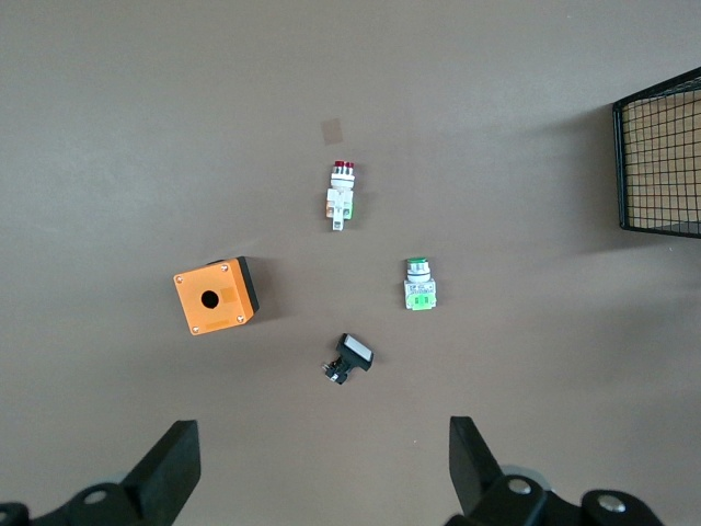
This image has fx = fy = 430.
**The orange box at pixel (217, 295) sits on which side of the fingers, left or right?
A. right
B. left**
B

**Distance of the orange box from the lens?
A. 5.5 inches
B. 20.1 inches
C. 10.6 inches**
B

